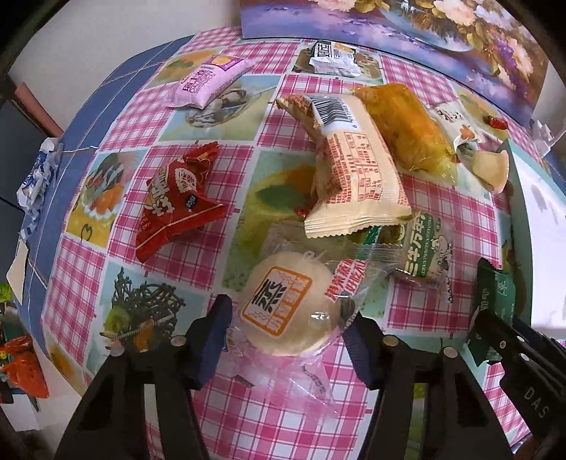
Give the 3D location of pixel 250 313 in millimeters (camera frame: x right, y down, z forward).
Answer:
(-15, 33, 95)

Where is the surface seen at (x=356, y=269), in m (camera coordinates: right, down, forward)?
(0.034, 0.012, 0.095)

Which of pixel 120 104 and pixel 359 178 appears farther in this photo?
pixel 120 104

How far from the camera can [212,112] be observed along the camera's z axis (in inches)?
7.66

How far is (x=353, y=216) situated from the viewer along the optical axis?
0.097 m

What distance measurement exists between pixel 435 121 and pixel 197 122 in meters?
0.229

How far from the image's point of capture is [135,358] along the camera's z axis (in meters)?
0.062

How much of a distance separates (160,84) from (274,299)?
0.362 meters

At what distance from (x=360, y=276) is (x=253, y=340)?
0.057 meters

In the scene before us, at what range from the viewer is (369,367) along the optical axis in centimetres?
6.6

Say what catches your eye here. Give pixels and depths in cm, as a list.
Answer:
- pink packet (205, 81): 17.0 cm
- yellow bag (406, 127): 13.0 cm
- red packet (173, 201): 12.2 cm
- green-and-white cow packet (424, 243): 12.0 cm
- round pale cake (283, 308): 9.1 cm
- cream packet (353, 176): 8.9 cm

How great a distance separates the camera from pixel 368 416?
0.352ft

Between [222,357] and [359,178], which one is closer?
[359,178]

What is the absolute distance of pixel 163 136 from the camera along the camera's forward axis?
193 mm

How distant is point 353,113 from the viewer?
0.099 meters

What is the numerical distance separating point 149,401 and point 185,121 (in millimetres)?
277

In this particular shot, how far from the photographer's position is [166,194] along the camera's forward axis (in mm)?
119

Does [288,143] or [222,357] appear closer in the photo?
[222,357]
